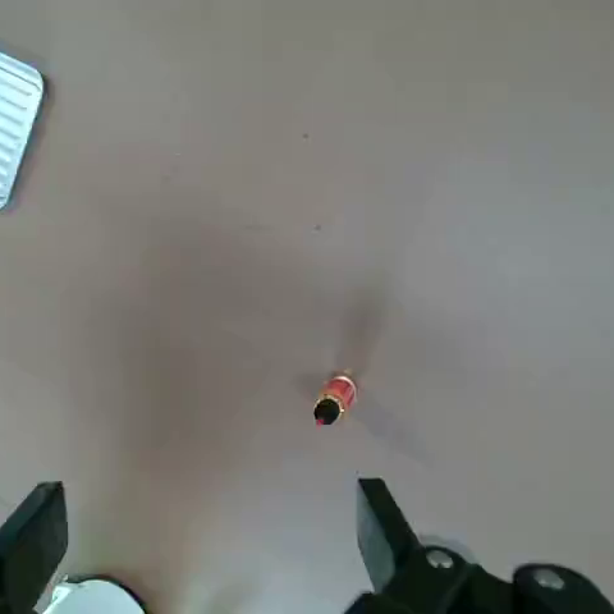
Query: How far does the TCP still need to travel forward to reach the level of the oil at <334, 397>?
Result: 31.7 cm.
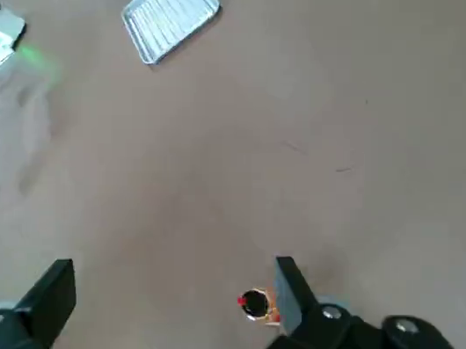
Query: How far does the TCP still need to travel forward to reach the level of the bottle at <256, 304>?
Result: 15.1 cm.
